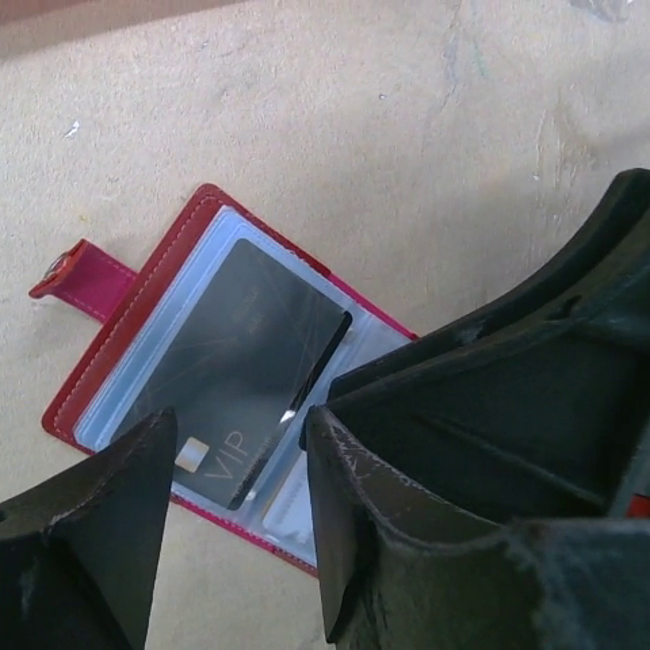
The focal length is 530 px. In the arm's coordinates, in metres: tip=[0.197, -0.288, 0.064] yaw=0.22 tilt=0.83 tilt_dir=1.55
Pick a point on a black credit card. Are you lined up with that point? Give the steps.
Black credit card: at (249, 352)
Where the gripper would land if lowered straight down: (215, 396)
Offset right in the picture ≈ 0.012 m
Offset up in the picture ≈ 0.016 m
Picture right, in the arm's axes = (cos(yaw), sin(yaw)) = (cos(0.22), sin(0.22)) = (0.976, 0.218)
Picture up, in the arm's axes = (-sin(yaw), cos(yaw)) = (-0.218, 0.976)
Move = offset right × picture right + offset up × picture up = 0.012 × (0.976, 0.218) + 0.016 × (-0.218, 0.976) = (0.008, 0.018) m
Goal = tip + move = (0.197, -0.288) + (0.008, 0.018) = (0.205, -0.270) m
Length of the move = √(0.008² + 0.018²) = 0.01970 m
Lined up (within 0.02 m)? 0.01970 < 0.02, so yes
